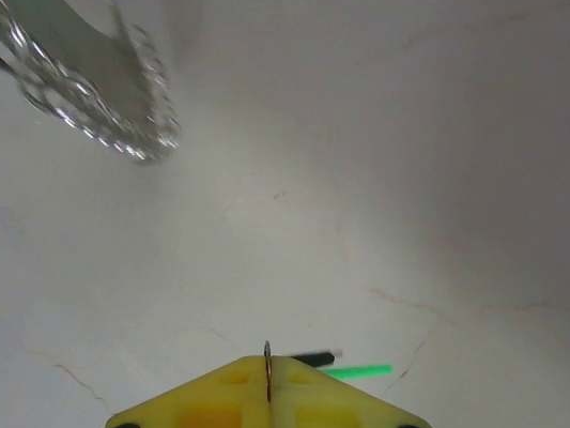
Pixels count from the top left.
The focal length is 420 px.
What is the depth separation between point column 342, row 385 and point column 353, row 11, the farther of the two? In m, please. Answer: roughly 0.201m
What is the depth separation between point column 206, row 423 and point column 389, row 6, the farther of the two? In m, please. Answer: roughly 0.202m
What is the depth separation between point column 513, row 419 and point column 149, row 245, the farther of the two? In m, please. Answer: roughly 0.063m
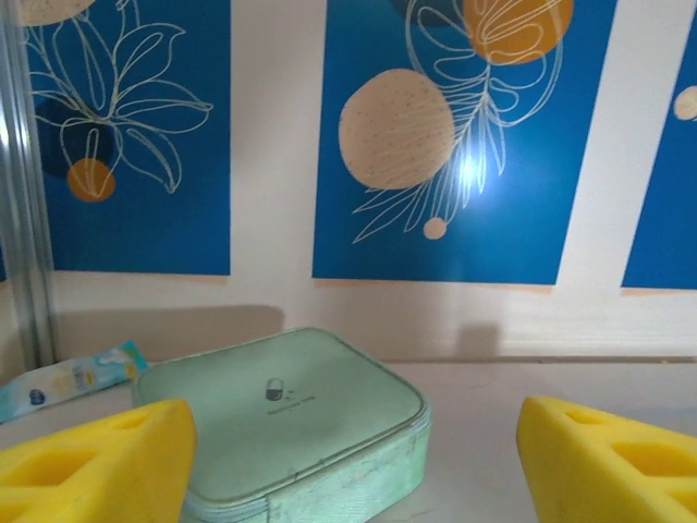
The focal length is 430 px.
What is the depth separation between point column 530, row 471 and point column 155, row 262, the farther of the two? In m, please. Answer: roughly 0.542m
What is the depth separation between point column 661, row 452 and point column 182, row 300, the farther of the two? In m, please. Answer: roughly 0.582m
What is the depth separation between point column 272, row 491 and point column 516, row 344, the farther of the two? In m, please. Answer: roughly 0.433m
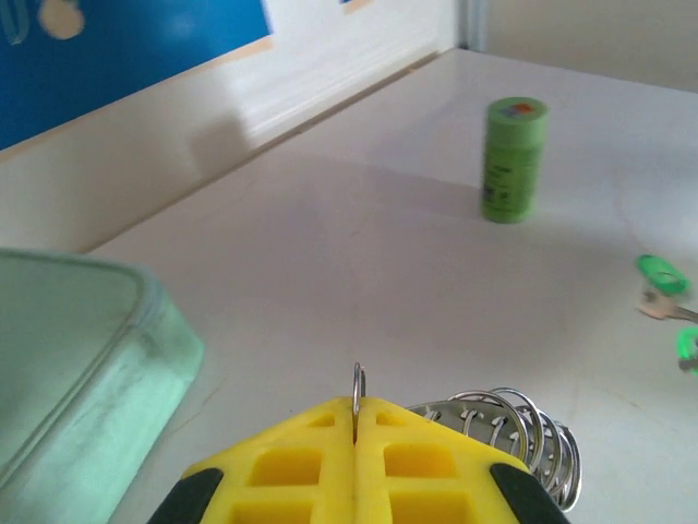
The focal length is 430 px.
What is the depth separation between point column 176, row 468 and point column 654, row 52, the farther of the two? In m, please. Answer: roughly 0.306m
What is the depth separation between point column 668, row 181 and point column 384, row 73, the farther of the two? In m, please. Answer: roughly 0.307m
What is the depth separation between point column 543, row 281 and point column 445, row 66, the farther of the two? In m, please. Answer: roughly 0.350m
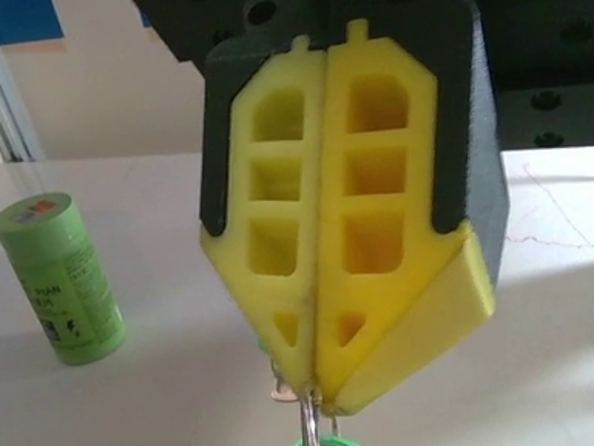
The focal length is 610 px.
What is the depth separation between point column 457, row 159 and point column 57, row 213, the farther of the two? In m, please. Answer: roughly 0.272m
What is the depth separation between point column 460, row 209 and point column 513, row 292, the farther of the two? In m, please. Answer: roughly 0.303m
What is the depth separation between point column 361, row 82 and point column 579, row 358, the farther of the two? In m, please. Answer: roughly 0.232m
